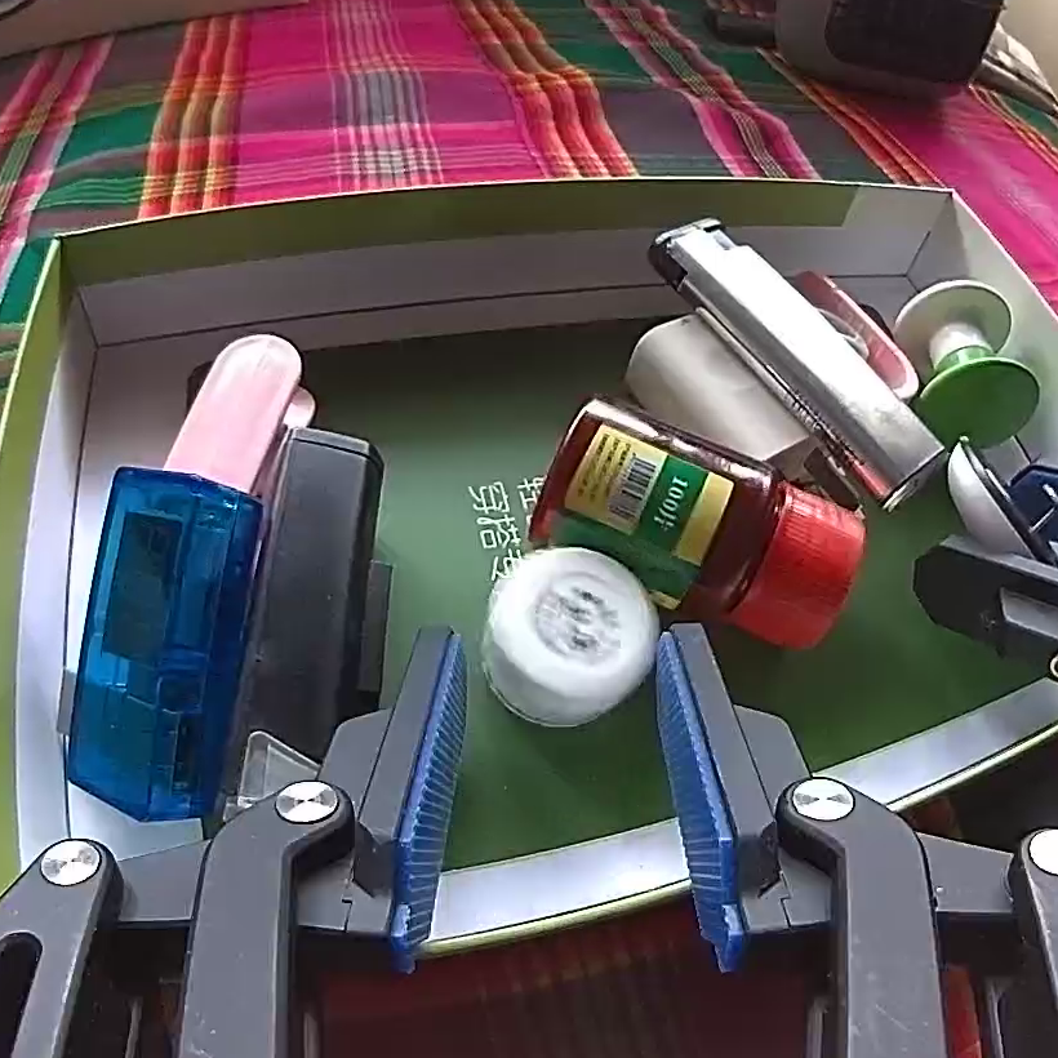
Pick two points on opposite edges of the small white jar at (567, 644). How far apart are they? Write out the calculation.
Real span ≈ 3.0 cm
Opposite edges: (548, 726), (590, 549)
Span in pixels = √((590 − 548)² + (726 − 549)²) = 182 px
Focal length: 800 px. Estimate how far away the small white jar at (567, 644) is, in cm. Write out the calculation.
Depth = focal length × real span / span in pixels = 800 × 3.0 / 182 = 13.2 cm
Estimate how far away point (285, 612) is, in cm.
11.1
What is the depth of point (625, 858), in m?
0.121
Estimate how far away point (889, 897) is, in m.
0.062
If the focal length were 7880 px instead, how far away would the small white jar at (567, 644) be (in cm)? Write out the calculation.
Depth = focal length × real span / span in pixels = 7880 × 3.0 / 182 = 129.9 cm
